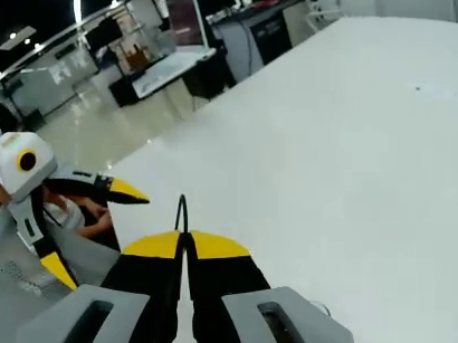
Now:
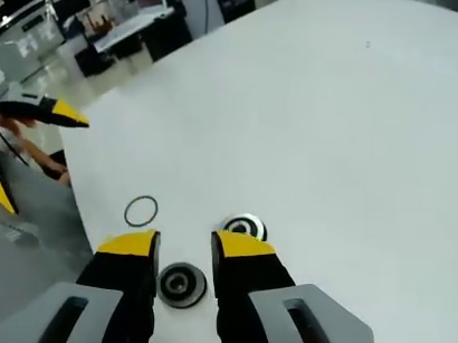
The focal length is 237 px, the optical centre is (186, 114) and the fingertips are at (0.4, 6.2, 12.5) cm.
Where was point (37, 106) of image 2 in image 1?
[92, 185]
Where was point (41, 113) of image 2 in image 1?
[96, 192]
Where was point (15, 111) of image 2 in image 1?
[65, 188]
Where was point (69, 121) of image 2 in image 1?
[128, 198]
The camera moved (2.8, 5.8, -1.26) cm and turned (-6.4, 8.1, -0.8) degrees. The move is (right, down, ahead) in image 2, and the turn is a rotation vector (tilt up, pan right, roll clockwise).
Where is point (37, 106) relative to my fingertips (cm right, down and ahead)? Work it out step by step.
In image 1: (92, 185)
Lens distortion: too large to triangulate
Estimated depth ≈ 23.5 cm
Right of the camera ≈ -17.2 cm
Down from the camera ≈ -0.9 cm
From the fingertips = (right, down, depth) − fingertips = (-17.2, -0.9, 23.5) − (0.4, 6.2, 12.5) = (-17.6, -7.1, 11.0) cm
Is that point where the fingertips would close? no
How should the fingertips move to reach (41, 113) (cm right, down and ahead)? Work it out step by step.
In image 1: (96, 192)
Lens distortion: too large to triangulate
Estimated depth ≈ 23.9 cm
Right of the camera ≈ -16.8 cm
Down from the camera ≈ -0.2 cm
From the fingertips = (right, down, depth) − fingertips = (-16.8, -0.2, 23.9) − (0.4, 6.2, 12.5) = (-17.2, -6.4, 11.4) cm
Is that point where the fingertips would close? no
